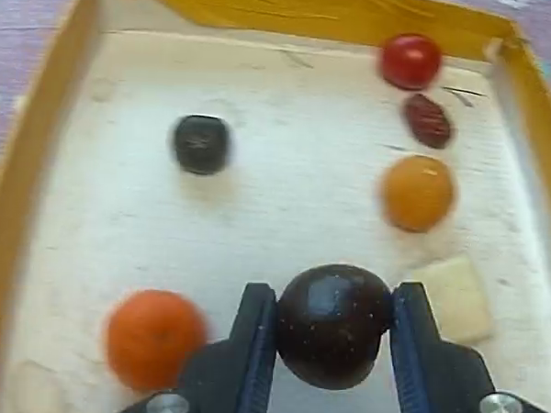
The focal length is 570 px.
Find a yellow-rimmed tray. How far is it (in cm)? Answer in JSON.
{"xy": [91, 211], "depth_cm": 21.3}
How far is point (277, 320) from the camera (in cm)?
11.3
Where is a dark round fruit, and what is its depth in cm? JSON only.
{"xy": [336, 306], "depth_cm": 11.1}
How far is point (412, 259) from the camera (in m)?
0.233
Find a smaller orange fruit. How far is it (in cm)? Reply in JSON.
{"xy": [418, 190], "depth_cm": 22.6}
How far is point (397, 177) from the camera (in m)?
0.231
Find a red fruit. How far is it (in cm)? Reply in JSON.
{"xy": [408, 58], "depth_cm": 28.2}
